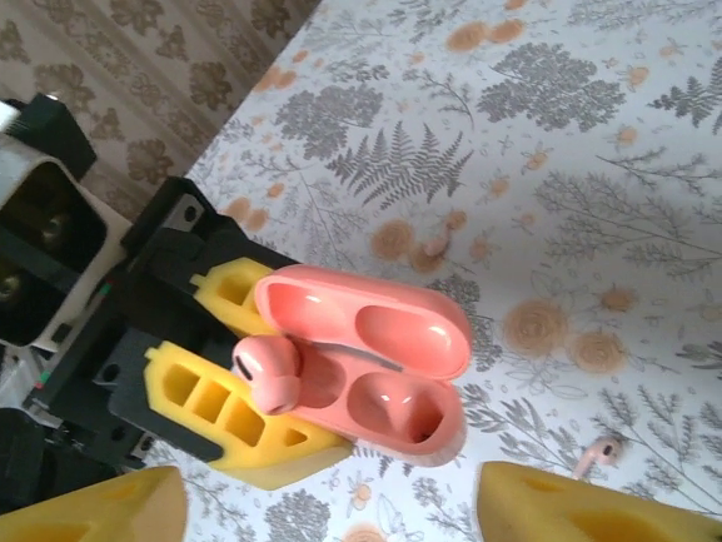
<question>For a viewer looking at a mirror reflection of this photo, which item sits on the right-hand side, the empty well or the wireless bluetooth earbuds at [267, 372]?</question>
<answer>The wireless bluetooth earbuds.</answer>
<question>Which direction, left or right, must x grow across the image so that the empty well gets a larger x than the wireless bluetooth earbuds at [267, 372]?</question>
<answer>Right.</answer>
